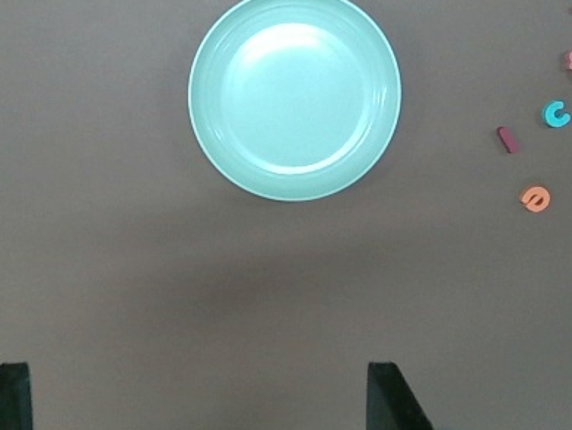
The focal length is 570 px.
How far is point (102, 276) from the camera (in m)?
0.584
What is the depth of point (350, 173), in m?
0.542
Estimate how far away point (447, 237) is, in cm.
56.9
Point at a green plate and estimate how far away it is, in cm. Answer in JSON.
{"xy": [294, 92], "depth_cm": 54.6}
